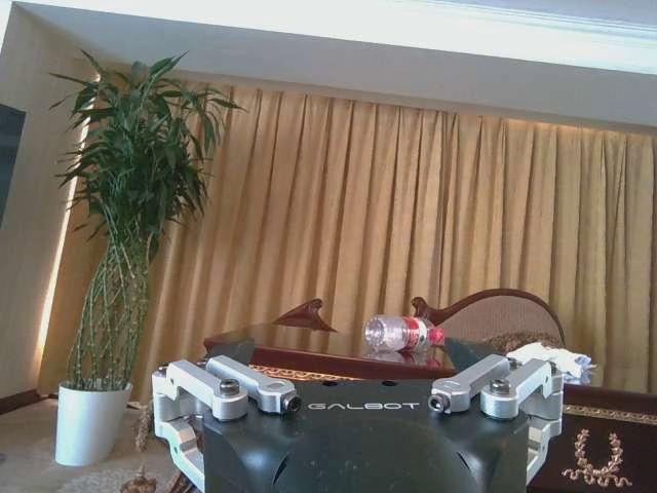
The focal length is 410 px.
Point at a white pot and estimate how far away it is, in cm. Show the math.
Location: (89, 415)
Opposite edges: (90, 464), (95, 392)
Size in pixels = √((95 − 90)² + (464 − 392)²) = 72 px
Actual size ≈ 33.4 cm
Depth = focal length × actual size ÷ size in pixels = 410 × 33.4 ÷ 72 = 190.2 cm
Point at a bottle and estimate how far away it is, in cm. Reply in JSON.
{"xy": [414, 334], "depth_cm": 74.7}
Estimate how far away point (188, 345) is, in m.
2.632
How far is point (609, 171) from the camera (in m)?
2.855
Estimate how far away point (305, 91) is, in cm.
287.4
